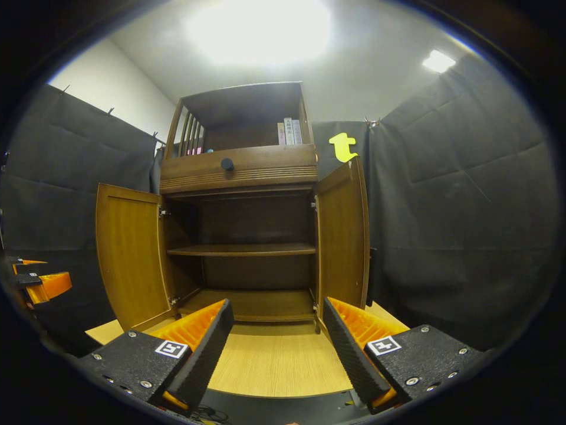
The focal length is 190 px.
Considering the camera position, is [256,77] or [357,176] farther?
[256,77]

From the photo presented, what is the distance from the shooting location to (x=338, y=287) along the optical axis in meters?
0.400

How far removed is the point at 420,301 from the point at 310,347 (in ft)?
1.955

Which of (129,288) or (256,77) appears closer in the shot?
(129,288)

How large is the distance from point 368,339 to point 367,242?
238mm

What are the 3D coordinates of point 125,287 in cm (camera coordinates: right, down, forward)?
(-42.7, 22.9, 34.5)

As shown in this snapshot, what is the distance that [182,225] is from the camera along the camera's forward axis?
2.201 ft

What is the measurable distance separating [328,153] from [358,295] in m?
1.228

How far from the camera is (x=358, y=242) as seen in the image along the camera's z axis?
0.315m

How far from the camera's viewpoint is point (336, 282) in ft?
1.353

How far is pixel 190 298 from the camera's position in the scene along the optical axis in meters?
0.651

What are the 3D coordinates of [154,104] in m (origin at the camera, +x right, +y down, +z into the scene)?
(-1.242, -1.219, 1.239)

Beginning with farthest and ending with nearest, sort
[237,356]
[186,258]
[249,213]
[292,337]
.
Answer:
[249,213] > [186,258] > [292,337] > [237,356]

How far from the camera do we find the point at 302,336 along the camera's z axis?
54.4 cm

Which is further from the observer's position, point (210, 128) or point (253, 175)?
point (210, 128)

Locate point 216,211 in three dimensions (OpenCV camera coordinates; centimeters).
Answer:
(-31.3, -0.6, 85.7)

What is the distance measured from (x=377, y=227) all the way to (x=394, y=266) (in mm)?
317

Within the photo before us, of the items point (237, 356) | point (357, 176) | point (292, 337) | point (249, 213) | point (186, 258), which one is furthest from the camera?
point (249, 213)

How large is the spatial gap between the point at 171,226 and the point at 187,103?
2.111 ft

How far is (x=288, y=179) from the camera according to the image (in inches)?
21.96

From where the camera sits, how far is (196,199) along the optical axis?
69.3 cm

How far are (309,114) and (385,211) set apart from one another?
78.2 cm

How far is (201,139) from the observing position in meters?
0.877
